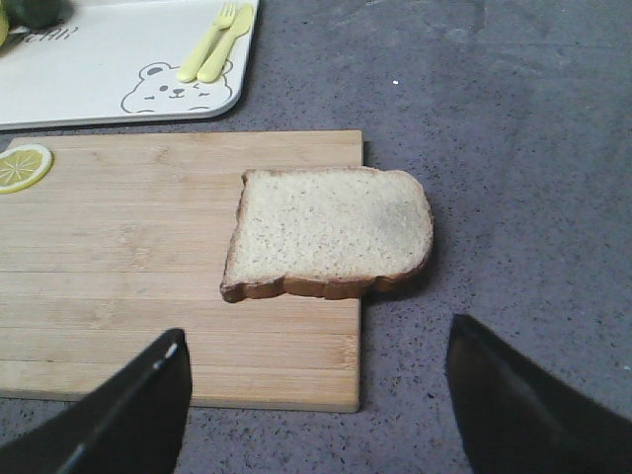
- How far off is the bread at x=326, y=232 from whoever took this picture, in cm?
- 32.9 centimetres
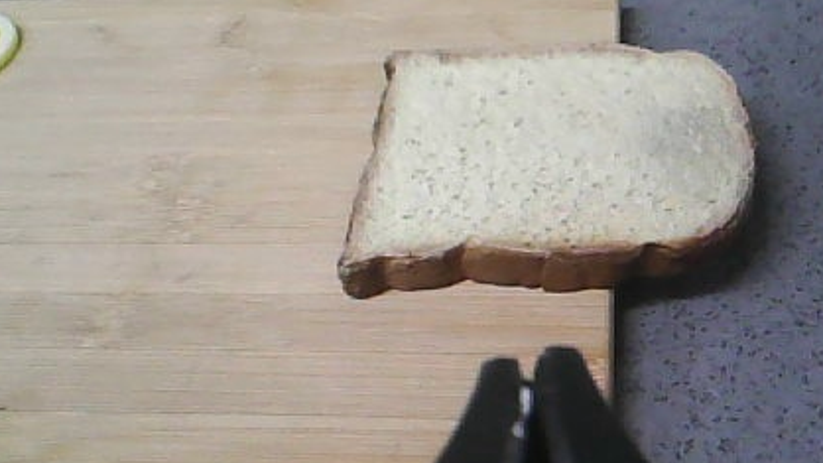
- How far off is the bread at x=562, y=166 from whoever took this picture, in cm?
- 33.5 centimetres
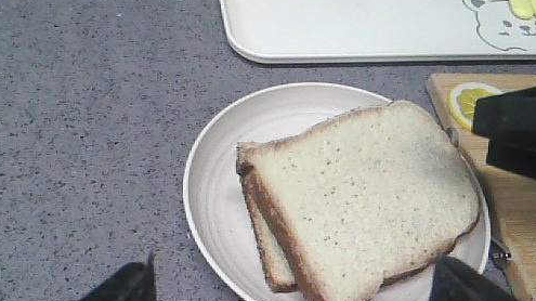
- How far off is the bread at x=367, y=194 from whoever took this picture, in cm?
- 32.2 centimetres
